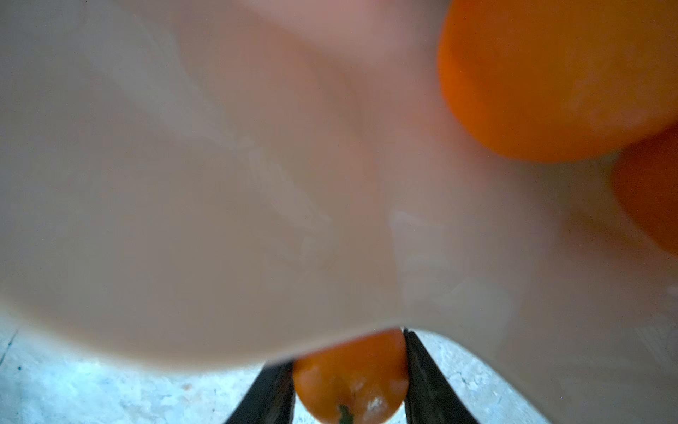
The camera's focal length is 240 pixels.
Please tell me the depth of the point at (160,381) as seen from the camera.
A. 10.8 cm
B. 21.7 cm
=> A.
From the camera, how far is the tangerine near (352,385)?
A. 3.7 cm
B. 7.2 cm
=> B.
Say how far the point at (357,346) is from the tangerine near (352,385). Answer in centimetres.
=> 1.0 cm.
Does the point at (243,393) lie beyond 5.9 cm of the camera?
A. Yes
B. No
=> A.
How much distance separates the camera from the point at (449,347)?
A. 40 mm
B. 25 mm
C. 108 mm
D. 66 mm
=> C.
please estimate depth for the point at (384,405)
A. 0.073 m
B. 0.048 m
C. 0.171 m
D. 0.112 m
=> A.
